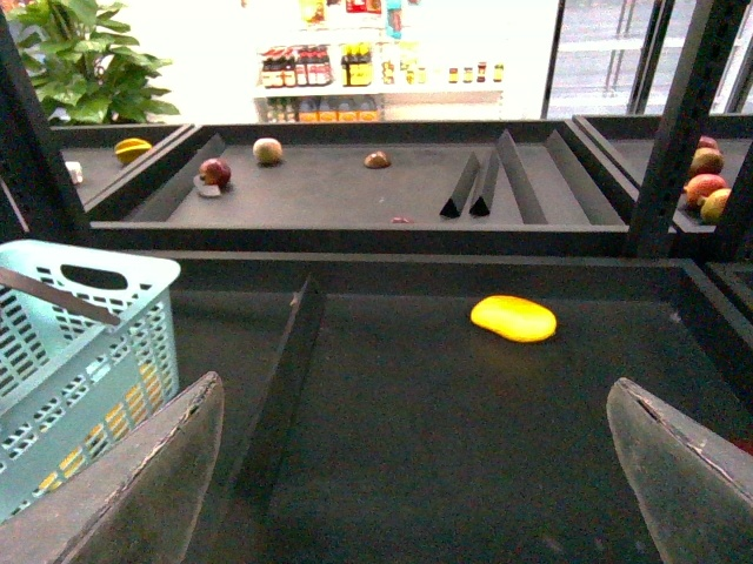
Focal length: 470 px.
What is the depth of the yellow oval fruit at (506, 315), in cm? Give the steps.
Physical size ≈ 12.2 cm
Opposite edges: (476, 305), (554, 331)
Apparent size = sqrt((554 - 476)^2 + (331 - 305)^2) = 82 px
Distance = focal length * physical size / apparent size = 470 * 12.2 / 82 = 69.9 cm
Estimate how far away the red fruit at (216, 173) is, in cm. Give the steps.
Physical size ≈ 7.6 cm
Opposite edges: (200, 173), (230, 173)
Apparent size = 230 - 200 = 30 px
Distance = focal length * physical size / apparent size = 470 * 7.6 / 30 = 119.1 cm
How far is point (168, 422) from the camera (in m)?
0.081
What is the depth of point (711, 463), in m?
0.073
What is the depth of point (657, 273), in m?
0.757
